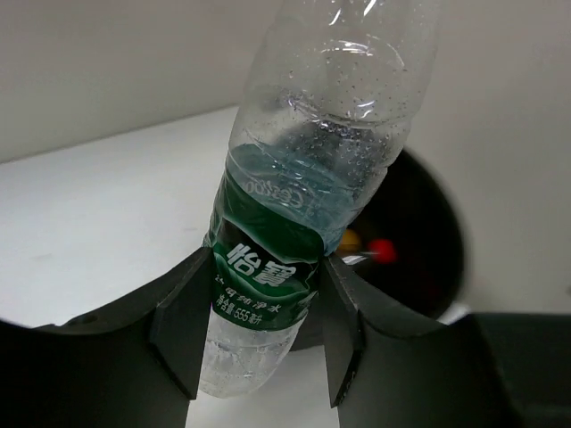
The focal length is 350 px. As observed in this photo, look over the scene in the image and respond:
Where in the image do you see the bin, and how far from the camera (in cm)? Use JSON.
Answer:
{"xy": [429, 267], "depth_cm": 40.2}

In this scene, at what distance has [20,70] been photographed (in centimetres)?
45.4

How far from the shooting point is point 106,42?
0.489 metres

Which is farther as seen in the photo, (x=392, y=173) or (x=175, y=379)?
(x=392, y=173)

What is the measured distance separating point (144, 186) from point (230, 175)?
492mm

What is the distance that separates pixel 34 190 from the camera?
508 mm

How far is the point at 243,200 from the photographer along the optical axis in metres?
0.126

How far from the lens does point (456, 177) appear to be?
0.654 m

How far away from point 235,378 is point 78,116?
555 mm

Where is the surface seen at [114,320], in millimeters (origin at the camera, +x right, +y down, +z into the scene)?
(-35, 22, 74)

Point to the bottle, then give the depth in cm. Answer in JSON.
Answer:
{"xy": [271, 273], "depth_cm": 13.1}

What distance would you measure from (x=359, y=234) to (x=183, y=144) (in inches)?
14.26

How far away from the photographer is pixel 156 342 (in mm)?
79

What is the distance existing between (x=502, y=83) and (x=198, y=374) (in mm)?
612

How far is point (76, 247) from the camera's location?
0.493 m

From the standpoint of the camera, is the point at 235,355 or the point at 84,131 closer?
the point at 235,355

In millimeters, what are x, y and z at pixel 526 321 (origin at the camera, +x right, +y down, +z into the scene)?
(24, 10, 33)

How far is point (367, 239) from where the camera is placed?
49.0 cm
